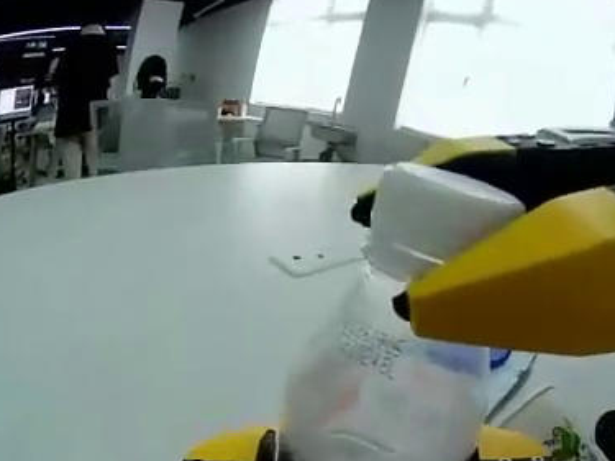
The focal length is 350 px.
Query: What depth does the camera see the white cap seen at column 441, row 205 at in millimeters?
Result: 56
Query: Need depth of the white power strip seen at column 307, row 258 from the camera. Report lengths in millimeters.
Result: 441
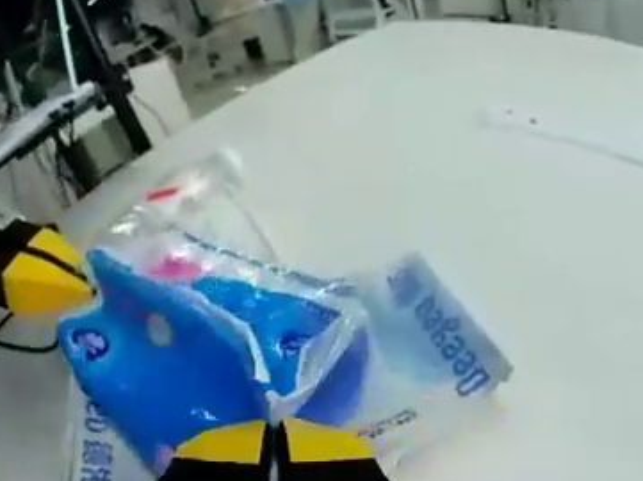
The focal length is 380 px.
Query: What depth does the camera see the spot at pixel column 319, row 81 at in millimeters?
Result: 606
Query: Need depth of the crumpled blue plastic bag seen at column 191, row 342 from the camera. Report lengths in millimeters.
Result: 145
